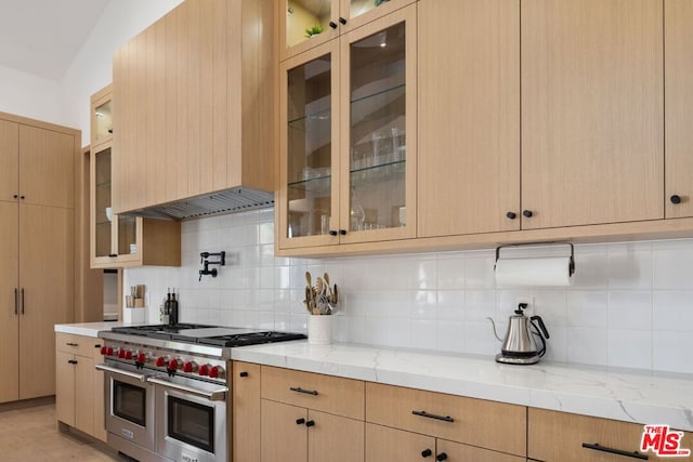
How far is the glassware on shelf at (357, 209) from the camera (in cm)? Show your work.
Endpoints: (354, 187), (355, 231)
True span ~ 20.1 cm
Span in the image = sqrt((355 - 354)**2 + (231 - 187)**2) = 44 px
Focal length ~ 510 px
Depth = focal length * true span / span in the image = 510 * 20.1 / 44 = 233.0 cm
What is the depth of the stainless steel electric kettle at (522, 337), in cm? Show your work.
Endpoints: (520, 302), (520, 364)
True span ~ 23.7 cm
Span in the image = 364 - 302 = 62 px
Depth = focal length * true span / span in the image = 510 * 23.7 / 62 = 195.0 cm
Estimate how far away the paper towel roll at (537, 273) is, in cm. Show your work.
Endpoints: (494, 273), (571, 271)
True span ~ 28.3 cm
Span in the image = sqrt((571 - 494)**2 + (273 - 271)**2) = 77 px
Depth = focal length * true span / span in the image = 510 * 28.3 / 77 = 187.4 cm
